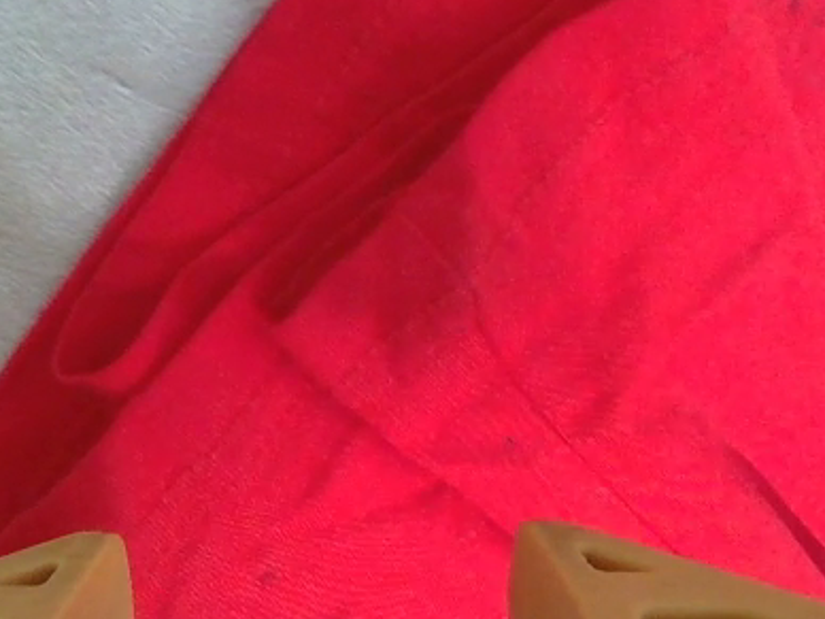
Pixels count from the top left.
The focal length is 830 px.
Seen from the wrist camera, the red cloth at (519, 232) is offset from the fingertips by 3.4 cm right.
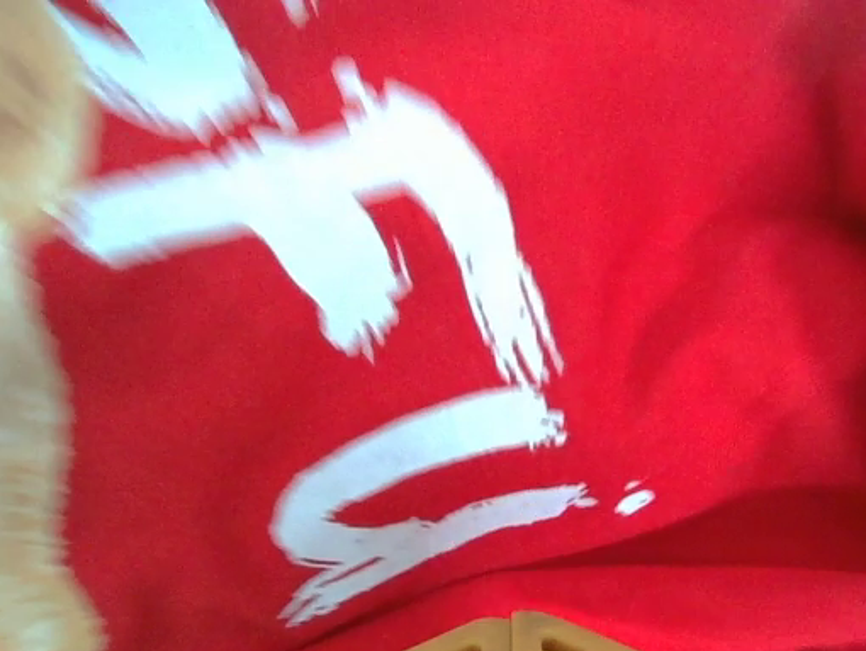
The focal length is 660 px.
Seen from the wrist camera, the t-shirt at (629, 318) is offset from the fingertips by 2.0 cm right.
